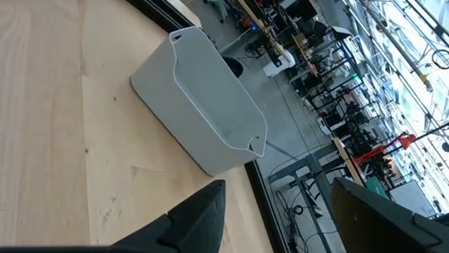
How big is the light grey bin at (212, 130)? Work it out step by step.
True span ≈ 18.2 cm
Edge pixels: (158, 47), (248, 161)
Span in the image = √((248 − 158)² + (161 − 47)²) = 145 px
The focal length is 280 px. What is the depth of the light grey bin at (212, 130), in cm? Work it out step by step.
Depth = focal length × true span / span in the image = 280 × 18.2 / 145 = 35.1 cm
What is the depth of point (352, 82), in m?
4.423
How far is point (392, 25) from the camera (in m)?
4.331
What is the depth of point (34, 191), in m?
0.195
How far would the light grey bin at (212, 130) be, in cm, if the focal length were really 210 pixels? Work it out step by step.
Depth = focal length × true span / span in the image = 210 × 18.2 / 145 = 26.4 cm
